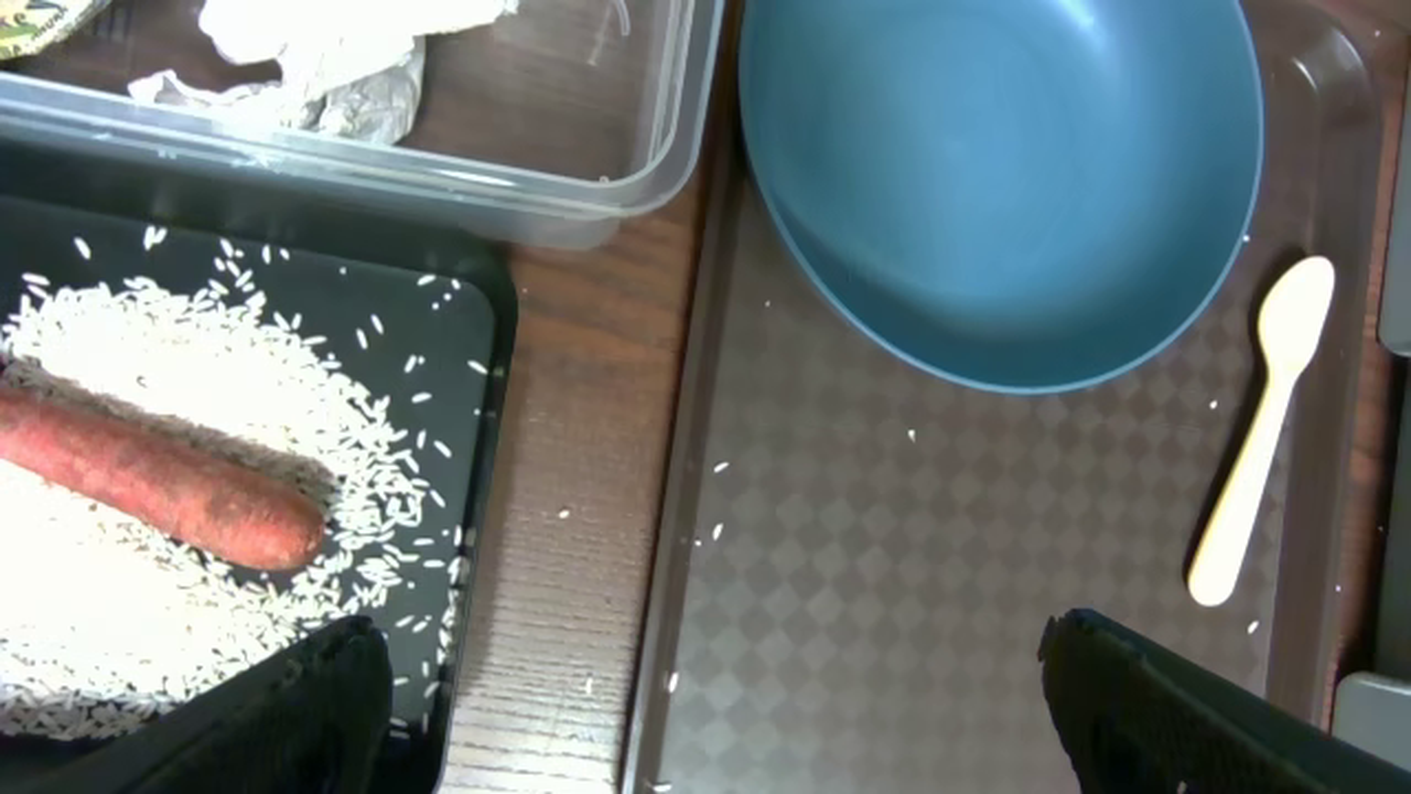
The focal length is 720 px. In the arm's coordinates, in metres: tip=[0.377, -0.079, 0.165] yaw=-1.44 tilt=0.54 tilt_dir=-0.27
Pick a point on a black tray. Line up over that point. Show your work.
Black tray: pixel (76, 195)
Spot straight below the gripper: (600, 506)
Offset right in the picture ≈ -0.168 m
Offset up in the picture ≈ 0.100 m
Picture right, in the arm's axes = (cos(yaw), sin(yaw)) = (cos(-1.44), sin(-1.44)) = (0.130, -0.991)
Picture up, in the arm's axes = (-sin(yaw), cos(yaw)) = (0.991, 0.130)
Move = offset right × picture right + offset up × picture up = -0.168 × (0.130, -0.991) + 0.100 × (0.991, 0.130) = (0.077, 0.179) m
Goal = tip + move = (0.377, -0.079) + (0.077, 0.179) = (0.454, 0.100) m
Distance to move = √(0.077² + 0.179²) = 0.195 m
Already lined up (within 0.02 m)? 0.195 ≥ 0.02, so no
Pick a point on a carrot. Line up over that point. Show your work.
Carrot: pixel (212, 503)
Spot straight below the gripper: (600, 506)
Offset right in the picture ≈ -0.117 m
Offset up in the picture ≈ 0.004 m
Picture right, in the arm's axes = (cos(yaw), sin(yaw)) = (cos(-1.44), sin(-1.44)) = (0.130, -0.991)
Picture up, in the arm's axes = (-sin(yaw), cos(yaw)) = (0.991, 0.130)
Move = offset right × picture right + offset up × picture up = -0.117 × (0.130, -0.991) + 0.004 × (0.991, 0.130) = (-0.011, 0.116) m
Goal = tip + move = (0.377, -0.079) + (-0.011, 0.116) = (0.366, 0.037) m
Distance to move = √((-0.011)² + 0.116²) = 0.117 m
Already lined up (within 0.02 m)? 0.117 ≥ 0.02, so no
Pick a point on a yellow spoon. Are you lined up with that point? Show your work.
Yellow spoon: pixel (1301, 296)
Spot straight below the gripper: (600, 506)
Offset right in the picture ≈ 0.305 m
Offset up in the picture ≈ 0.091 m
Picture right, in the arm's axes = (cos(yaw), sin(yaw)) = (cos(-1.44), sin(-1.44)) = (0.130, -0.991)
Picture up, in the arm's axes = (-sin(yaw), cos(yaw)) = (0.991, 0.130)
Move = offset right × picture right + offset up × picture up = 0.305 × (0.130, -0.991) + 0.091 × (0.991, 0.130) = (0.130, -0.290) m
Goal = tip + move = (0.377, -0.079) + (0.130, -0.290) = (0.507, -0.369) m
Distance to move = √(0.130² + (-0.290)²) = 0.318 m
Lined up (within 0.02 m)? 0.318 ≥ 0.02, so no
